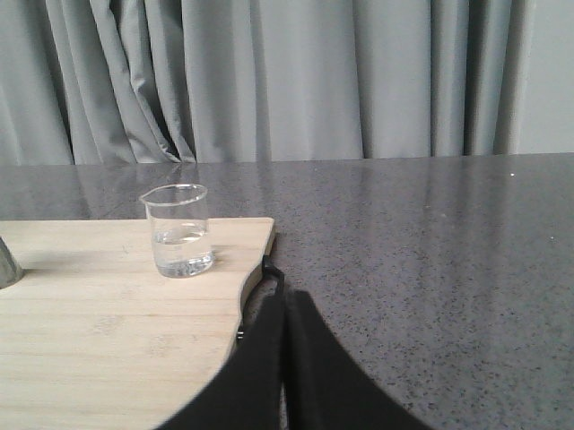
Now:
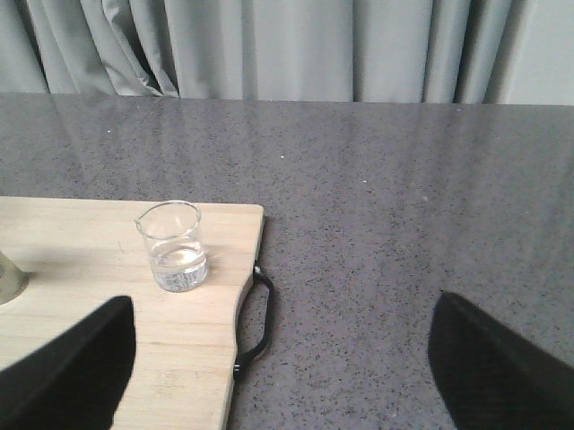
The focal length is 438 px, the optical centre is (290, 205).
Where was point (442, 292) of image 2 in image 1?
[471, 280]
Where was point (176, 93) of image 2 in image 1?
[193, 158]
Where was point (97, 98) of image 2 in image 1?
[118, 166]
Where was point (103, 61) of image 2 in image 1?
[127, 132]
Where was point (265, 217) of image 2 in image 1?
[277, 231]
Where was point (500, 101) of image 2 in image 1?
[509, 152]
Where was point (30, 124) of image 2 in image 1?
[52, 182]
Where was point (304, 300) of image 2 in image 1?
[318, 290]
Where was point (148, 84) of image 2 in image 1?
[167, 151]
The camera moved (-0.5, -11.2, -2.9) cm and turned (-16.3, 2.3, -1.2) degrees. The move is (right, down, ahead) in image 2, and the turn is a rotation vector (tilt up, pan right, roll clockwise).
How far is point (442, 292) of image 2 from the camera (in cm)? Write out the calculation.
Match in image 1: (471, 280)
Lens distortion: small
With the camera's turn undone = (471, 280) rotated by (16.3, -2.3, 1.2) degrees = (449, 158)
Disparity in y = 158 - 292 = -134 px
Pixels from centre = 158 - 205 = -47 px
Depth = (focal length · move down - pixels from centre · move ahead) / disparity = (438 · (-11.2) - (-47) · (-2.9)) / (-134) = (-4905.6 - 136.3) / (-134) = -5041.9 / (-134) = 37.6 cm
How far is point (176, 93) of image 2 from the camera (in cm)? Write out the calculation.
Match in image 1: (193, 158)
Lens distortion: small
With the camera's turn undone = (193, 158) rotated by (16.3, -2.3, 1.2) degrees = (169, 21)
Disparity in y = 21 - 93 = -72 px
Pixels from centre = 21 - 205 = -184 px
Depth = (focal length · move down - pixels from centre · move ahead) / disparity = (438 · (-11.2) - (-184) · (-2.9)) / (-72) = (-4905.6 - 533.6) / (-72) = -5439.2 / (-72) = 75.5 cm
